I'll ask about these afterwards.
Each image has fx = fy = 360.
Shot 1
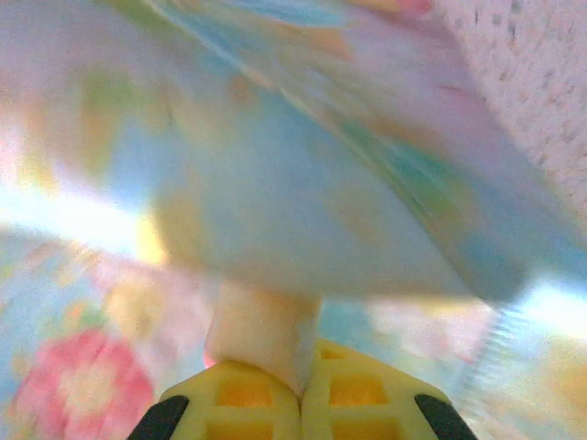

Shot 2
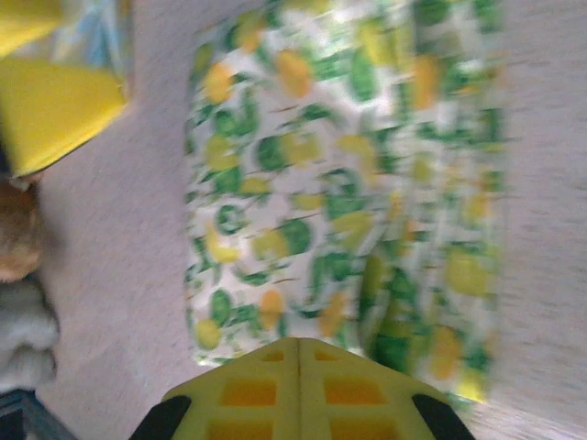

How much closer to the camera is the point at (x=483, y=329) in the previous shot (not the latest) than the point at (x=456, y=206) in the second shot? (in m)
0.037 metres
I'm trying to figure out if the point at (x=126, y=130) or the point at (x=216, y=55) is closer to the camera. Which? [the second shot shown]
the point at (x=216, y=55)
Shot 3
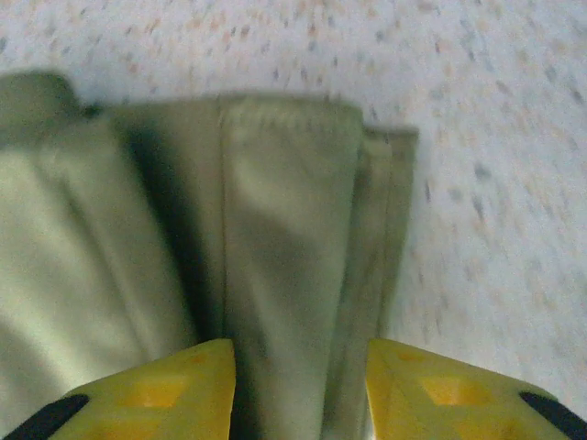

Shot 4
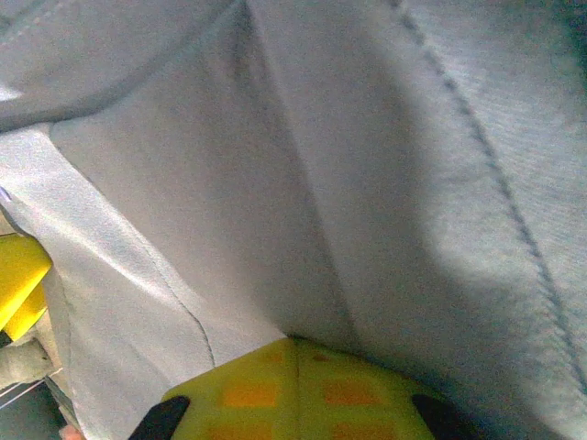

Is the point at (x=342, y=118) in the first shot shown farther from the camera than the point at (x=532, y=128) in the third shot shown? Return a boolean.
true
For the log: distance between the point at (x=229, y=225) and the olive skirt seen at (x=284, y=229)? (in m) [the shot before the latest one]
~0.016 metres
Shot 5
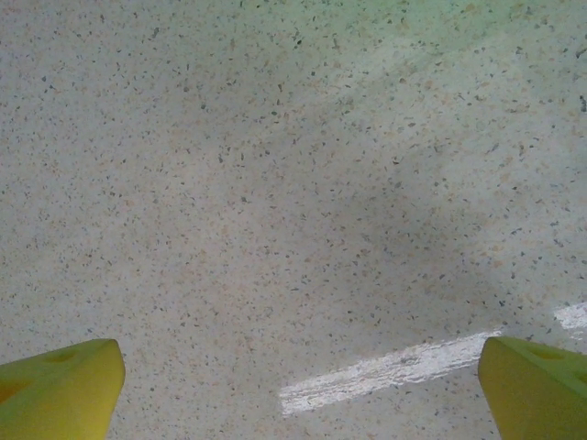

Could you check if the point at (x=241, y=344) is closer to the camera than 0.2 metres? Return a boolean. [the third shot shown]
true
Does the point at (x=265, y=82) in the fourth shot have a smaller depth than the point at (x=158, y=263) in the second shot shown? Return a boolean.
true
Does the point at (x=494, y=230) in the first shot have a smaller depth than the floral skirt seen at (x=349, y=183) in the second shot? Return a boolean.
true
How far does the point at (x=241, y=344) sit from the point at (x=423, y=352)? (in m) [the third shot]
~0.049 metres
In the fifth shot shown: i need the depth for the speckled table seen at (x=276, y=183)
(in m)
~0.230 metres
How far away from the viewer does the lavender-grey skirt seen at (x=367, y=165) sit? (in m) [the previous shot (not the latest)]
~0.064 metres
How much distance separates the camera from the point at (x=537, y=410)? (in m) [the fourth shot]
~0.062 metres
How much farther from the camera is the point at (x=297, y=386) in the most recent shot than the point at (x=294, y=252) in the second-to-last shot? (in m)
0.165 metres
